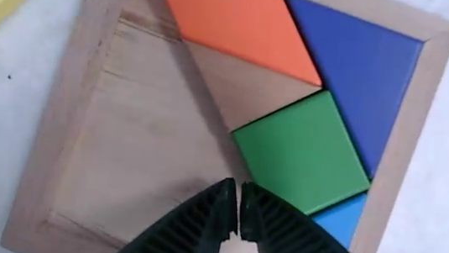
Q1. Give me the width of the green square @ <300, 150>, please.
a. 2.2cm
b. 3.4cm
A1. b.

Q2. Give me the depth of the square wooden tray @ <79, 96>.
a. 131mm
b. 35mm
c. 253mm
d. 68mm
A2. a.

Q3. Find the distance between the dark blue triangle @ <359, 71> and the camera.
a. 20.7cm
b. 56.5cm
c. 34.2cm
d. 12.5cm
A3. d.

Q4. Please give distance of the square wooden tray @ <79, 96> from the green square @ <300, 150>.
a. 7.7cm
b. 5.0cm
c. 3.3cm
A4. a.

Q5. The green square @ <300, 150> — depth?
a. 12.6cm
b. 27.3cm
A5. a.

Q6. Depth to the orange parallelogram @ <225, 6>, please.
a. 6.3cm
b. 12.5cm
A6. b.

